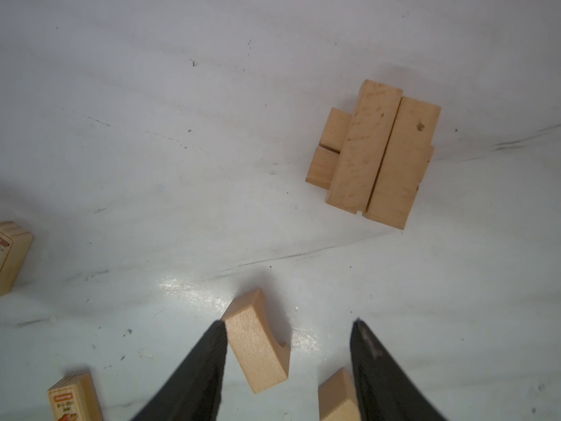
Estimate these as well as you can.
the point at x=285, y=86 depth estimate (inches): 7
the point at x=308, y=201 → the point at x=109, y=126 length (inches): 7
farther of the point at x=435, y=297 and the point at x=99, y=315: point at x=99, y=315
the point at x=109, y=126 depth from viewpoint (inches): 8
